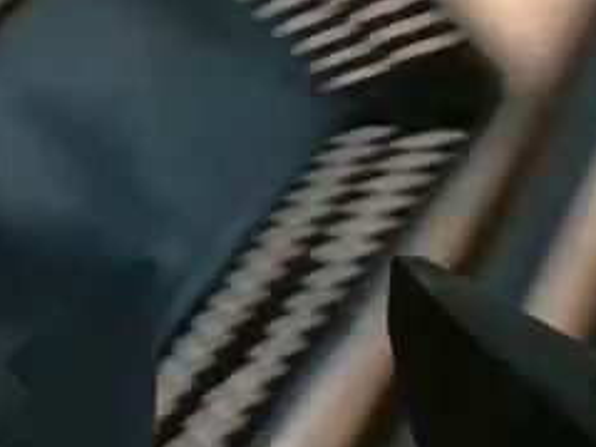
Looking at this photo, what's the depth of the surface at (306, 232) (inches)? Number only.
8.7
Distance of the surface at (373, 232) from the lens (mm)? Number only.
230
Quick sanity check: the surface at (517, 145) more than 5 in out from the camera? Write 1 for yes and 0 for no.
1
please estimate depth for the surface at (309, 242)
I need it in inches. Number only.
8.7
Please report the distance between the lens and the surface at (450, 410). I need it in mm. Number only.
90
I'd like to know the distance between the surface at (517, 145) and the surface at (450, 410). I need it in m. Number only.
0.174
